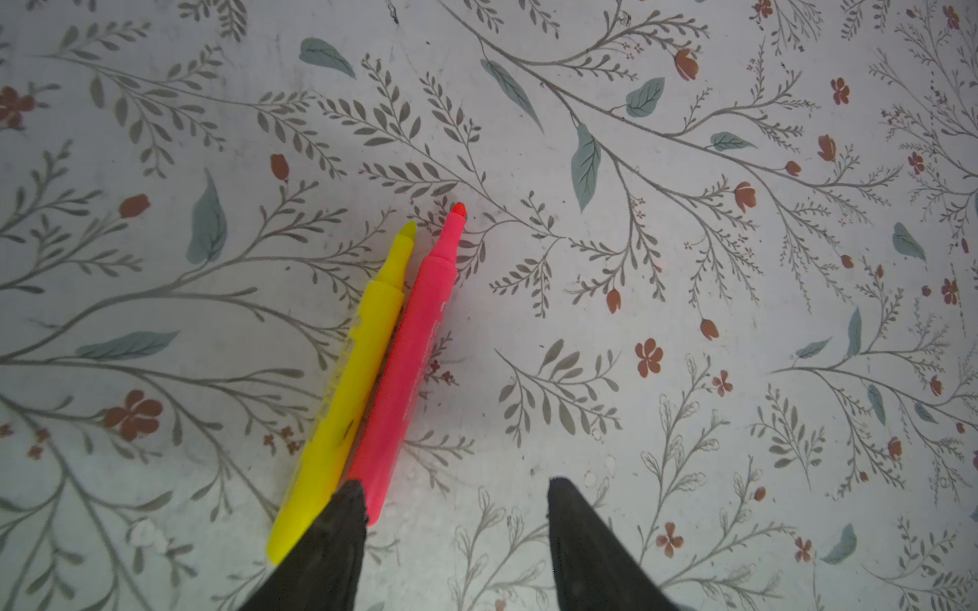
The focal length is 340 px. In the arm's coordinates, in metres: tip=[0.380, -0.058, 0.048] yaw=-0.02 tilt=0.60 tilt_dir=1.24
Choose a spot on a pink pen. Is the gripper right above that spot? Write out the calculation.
Pink pen: pixel (375, 459)
Going straight down, the gripper lands at: (433, 448)
Error right in the image ≈ -0.023 m
Error up in the image ≈ 0.002 m
Image right, in the arm's axes = (cos(yaw), sin(yaw)) = (cos(-0.02), sin(-0.02)) = (1.000, -0.020)
Image up, in the arm's axes = (-sin(yaw), cos(yaw)) = (0.020, 1.000)
Move = error right · image right + error up · image up = -0.023 · (1.000, -0.020) + 0.002 · (0.020, 1.000) = (-0.023, 0.002) m
New position = tip + move = (0.380, -0.058) + (-0.023, 0.002) = (0.357, -0.056) m
Length of the move = √((-0.023)² + 0.002²) = 0.023 m
Lined up (within 0.02 m)? 0.023 ≥ 0.02, so no
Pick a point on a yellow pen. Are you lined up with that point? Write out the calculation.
Yellow pen: pixel (324, 456)
Going straight down, the gripper lands at: (433, 448)
Error right in the image ≈ -0.040 m
Error up in the image ≈ 0.004 m
Image right, in the arm's axes = (cos(yaw), sin(yaw)) = (cos(-0.02), sin(-0.02)) = (1.000, -0.020)
Image up, in the arm's axes = (-sin(yaw), cos(yaw)) = (0.020, 1.000)
Move = error right · image right + error up · image up = -0.040 · (1.000, -0.020) + 0.004 · (0.020, 1.000) = (-0.040, 0.005) m
New position = tip + move = (0.380, -0.058) + (-0.040, 0.005) = (0.340, -0.053) m
Length of the move = √((-0.040)² + 0.005²) = 0.040 m
Lined up (within 0.02 m)? 0.040 ≥ 0.02, so no
